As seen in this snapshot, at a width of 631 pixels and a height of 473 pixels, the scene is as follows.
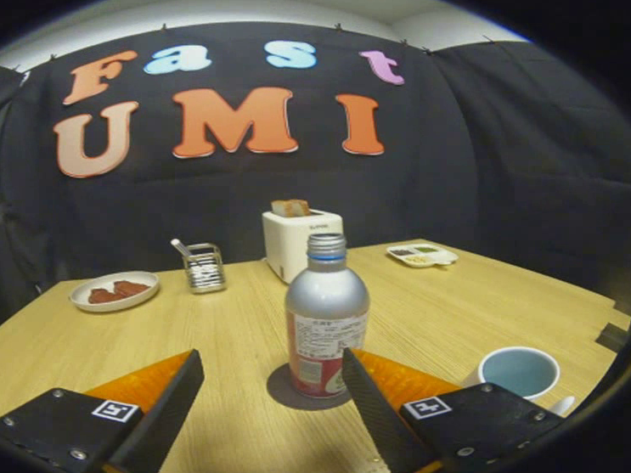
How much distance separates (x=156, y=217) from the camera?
24.42 inches

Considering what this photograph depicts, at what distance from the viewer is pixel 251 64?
594mm

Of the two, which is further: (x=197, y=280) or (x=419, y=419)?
(x=197, y=280)

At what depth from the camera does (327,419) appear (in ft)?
0.607

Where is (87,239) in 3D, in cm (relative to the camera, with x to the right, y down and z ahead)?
(-60.7, -0.6, 56.9)

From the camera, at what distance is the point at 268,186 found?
2.248 ft

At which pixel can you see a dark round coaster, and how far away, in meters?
[283, 390], 0.225 meters

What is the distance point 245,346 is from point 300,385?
11.3cm

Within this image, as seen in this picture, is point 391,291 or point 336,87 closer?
point 391,291

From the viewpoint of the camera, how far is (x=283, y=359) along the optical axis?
0.277m

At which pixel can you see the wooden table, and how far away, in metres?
(222,332), 0.334 metres

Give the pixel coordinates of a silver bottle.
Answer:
(326, 314)

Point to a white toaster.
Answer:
(300, 240)

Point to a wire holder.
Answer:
(204,267)

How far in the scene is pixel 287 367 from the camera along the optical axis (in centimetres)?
26.3

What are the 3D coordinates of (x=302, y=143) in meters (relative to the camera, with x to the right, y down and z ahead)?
(-0.024, -0.274, 0.684)

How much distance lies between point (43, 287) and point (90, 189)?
390mm

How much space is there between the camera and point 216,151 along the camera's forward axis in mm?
627

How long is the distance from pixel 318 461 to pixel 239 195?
64.5cm

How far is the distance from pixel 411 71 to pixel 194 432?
1.073 m

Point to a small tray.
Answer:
[421,255]

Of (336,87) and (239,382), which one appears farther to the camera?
(336,87)

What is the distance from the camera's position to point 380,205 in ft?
2.585
